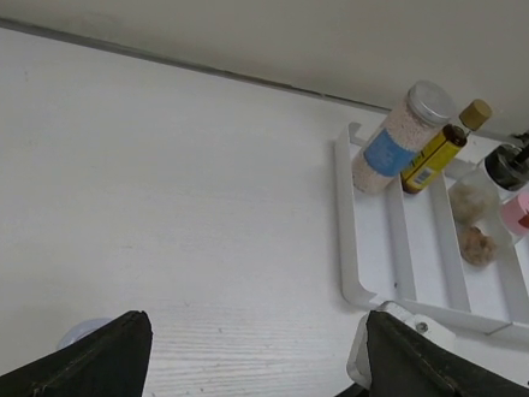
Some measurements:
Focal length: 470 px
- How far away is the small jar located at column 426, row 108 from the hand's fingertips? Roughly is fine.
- approx. 0.45 m
